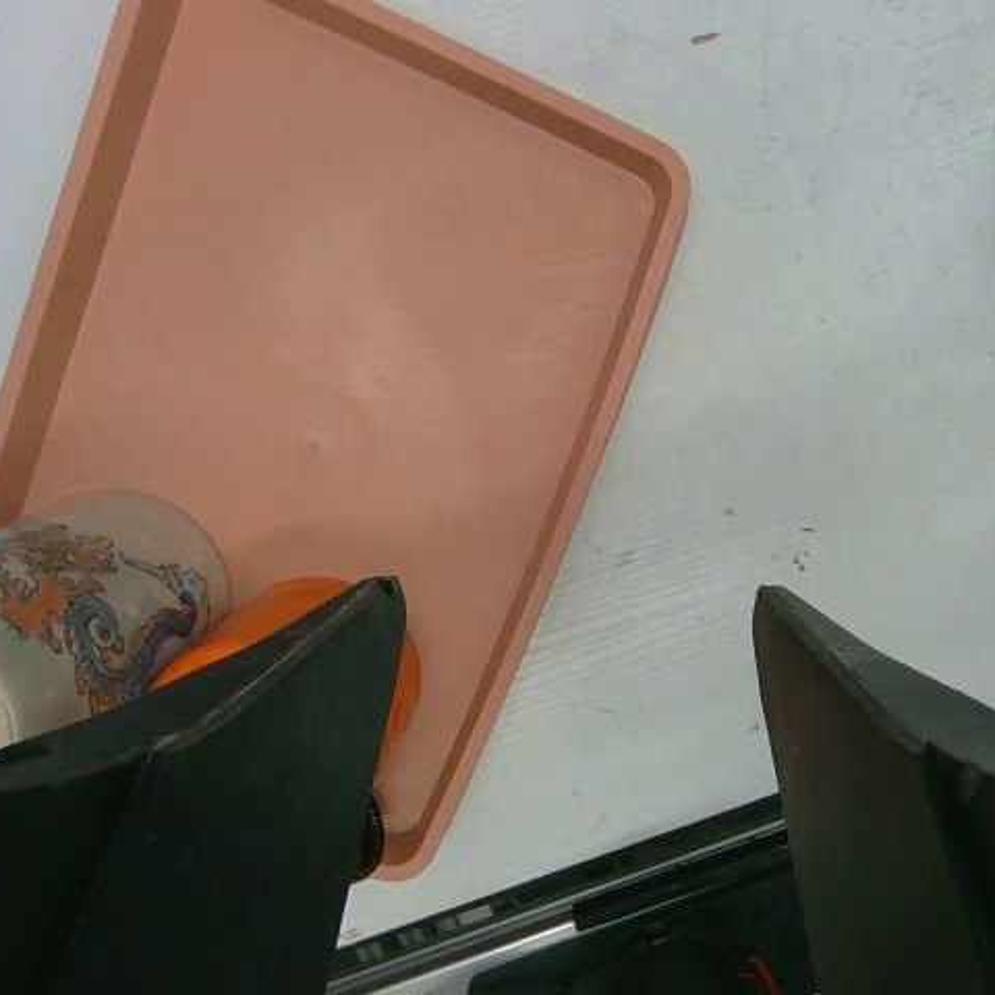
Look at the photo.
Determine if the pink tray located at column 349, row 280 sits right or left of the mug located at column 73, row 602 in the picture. right
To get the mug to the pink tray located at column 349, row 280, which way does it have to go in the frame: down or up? up
